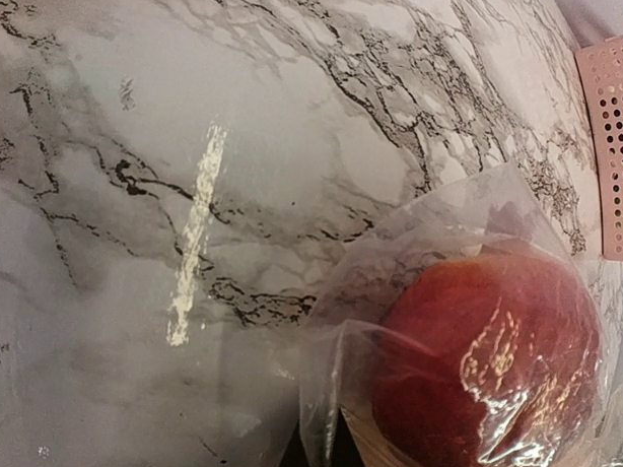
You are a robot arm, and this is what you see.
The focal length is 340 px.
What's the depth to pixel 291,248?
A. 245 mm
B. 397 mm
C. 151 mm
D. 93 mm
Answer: D
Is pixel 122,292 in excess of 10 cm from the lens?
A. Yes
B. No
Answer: B
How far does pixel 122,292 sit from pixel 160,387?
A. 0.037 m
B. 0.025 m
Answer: B
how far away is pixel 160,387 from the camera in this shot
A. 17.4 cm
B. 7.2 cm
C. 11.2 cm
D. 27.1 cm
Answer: B
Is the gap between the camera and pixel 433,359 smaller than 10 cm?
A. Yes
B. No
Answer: A
